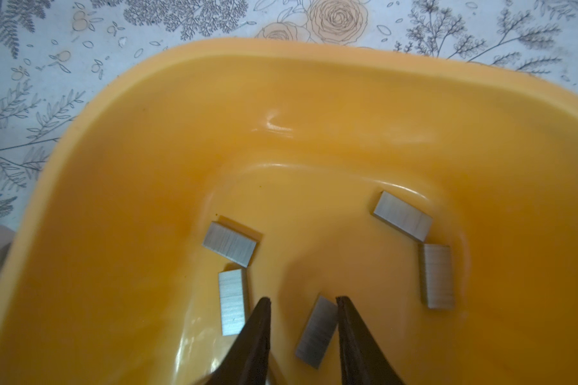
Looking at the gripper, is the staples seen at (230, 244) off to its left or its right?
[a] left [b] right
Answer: a
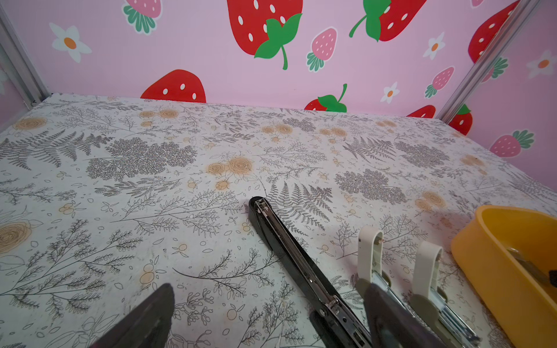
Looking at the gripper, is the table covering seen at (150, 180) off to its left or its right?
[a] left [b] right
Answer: a
